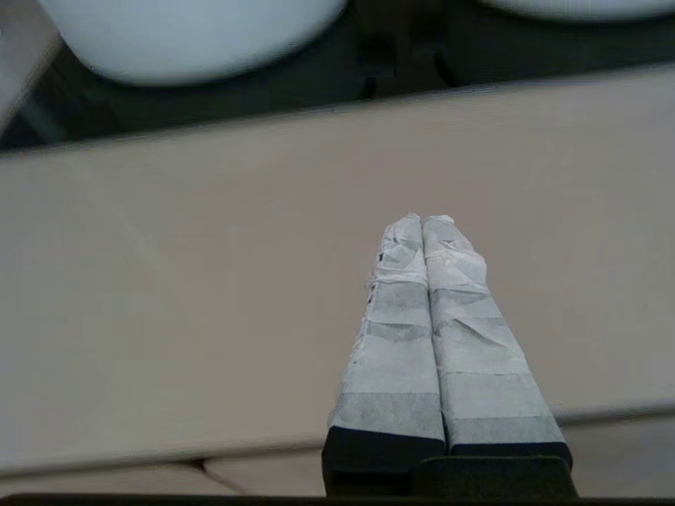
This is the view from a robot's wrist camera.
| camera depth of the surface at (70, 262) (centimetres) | 35.2 |
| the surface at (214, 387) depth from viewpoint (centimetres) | 26.9 |
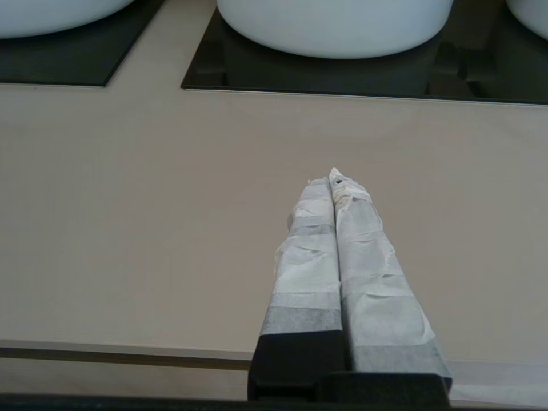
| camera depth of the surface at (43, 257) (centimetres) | 27.5 |
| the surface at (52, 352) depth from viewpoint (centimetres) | 23.6 |
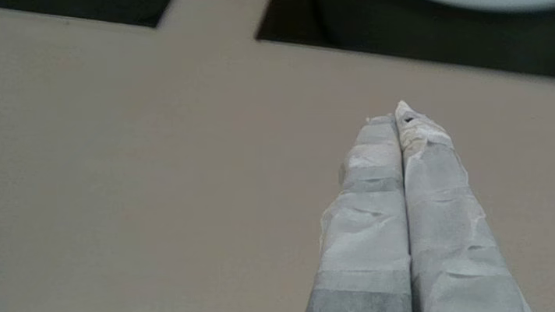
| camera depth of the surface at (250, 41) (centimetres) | 39.4 |
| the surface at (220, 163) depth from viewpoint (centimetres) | 34.4 |
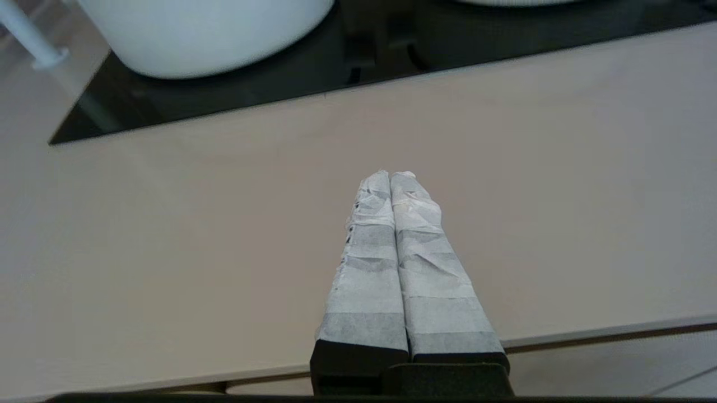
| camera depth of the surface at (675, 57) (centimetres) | 34.7 |
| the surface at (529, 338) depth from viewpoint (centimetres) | 21.6 |
